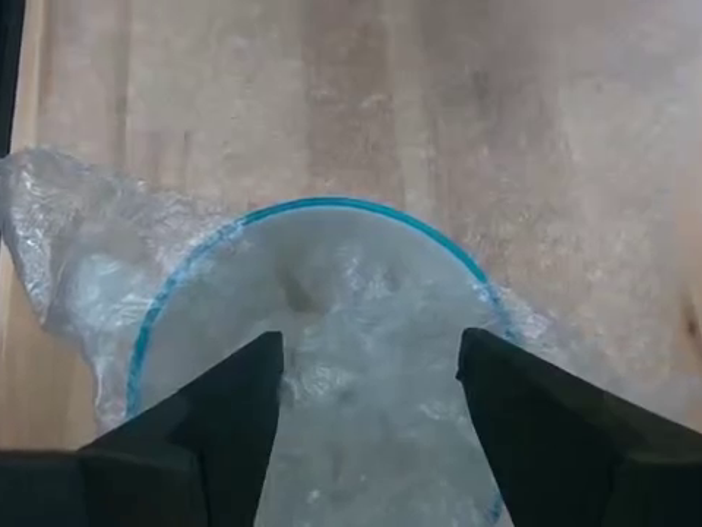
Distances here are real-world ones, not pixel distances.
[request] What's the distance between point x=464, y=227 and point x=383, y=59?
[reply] 10.1 centimeters.
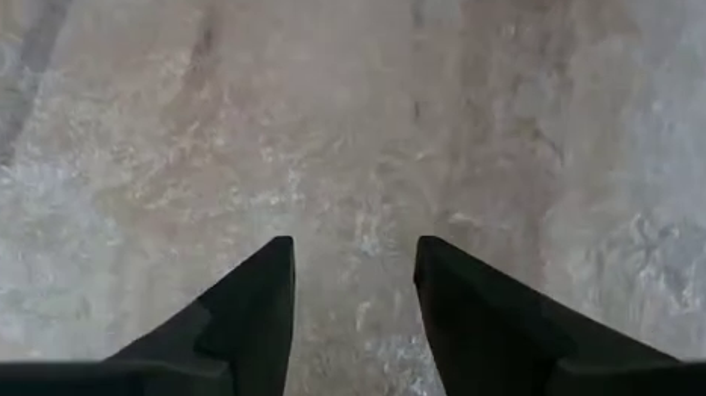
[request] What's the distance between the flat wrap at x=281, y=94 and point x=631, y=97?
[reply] 10.6 centimeters.
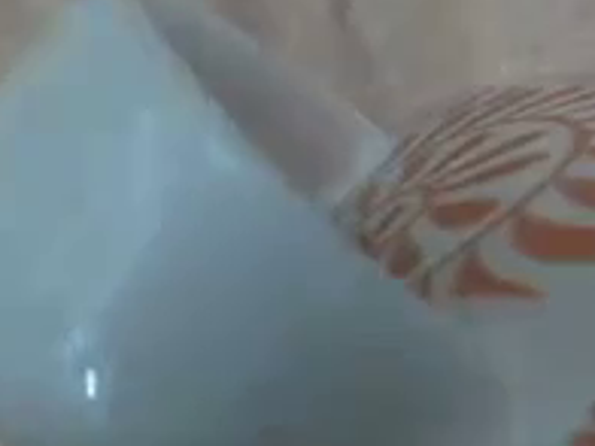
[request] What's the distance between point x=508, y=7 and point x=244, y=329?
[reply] 17.6 centimeters.
